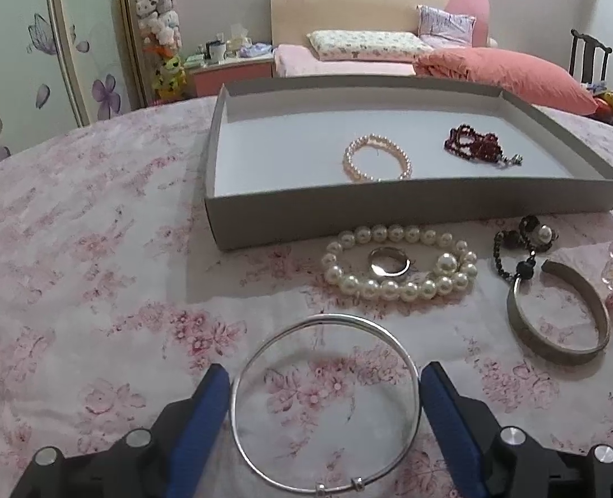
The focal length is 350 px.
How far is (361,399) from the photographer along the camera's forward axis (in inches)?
4.84

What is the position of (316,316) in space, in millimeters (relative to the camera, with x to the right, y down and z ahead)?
(4, 29, 148)

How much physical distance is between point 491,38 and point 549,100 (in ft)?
4.676

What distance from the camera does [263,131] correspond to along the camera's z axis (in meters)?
0.291

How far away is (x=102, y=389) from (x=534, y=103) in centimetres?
147.1

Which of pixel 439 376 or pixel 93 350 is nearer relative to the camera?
pixel 439 376

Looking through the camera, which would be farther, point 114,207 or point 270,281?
point 114,207

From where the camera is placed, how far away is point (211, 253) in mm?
184

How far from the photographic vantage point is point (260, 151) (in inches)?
10.34

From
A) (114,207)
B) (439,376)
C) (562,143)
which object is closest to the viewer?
(439,376)

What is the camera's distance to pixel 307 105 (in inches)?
12.72

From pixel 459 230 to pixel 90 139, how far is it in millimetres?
396

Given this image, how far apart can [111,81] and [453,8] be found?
84.39 inches

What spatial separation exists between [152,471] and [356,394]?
0.085 m

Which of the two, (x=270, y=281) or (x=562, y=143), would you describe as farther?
(x=562, y=143)

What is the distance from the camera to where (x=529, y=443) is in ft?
0.195

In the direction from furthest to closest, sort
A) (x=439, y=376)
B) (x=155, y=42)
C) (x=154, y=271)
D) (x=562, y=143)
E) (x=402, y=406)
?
1. (x=155, y=42)
2. (x=562, y=143)
3. (x=154, y=271)
4. (x=402, y=406)
5. (x=439, y=376)

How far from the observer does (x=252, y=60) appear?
1.678 m

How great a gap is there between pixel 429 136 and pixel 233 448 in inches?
11.15

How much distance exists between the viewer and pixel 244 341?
143mm

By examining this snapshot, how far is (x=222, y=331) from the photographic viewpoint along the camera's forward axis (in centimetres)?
14.7

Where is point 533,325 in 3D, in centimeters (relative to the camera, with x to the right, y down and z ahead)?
(11.3, 3.6, 14.2)

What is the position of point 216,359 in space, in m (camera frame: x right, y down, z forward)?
(-0.039, 0.046, 0.137)
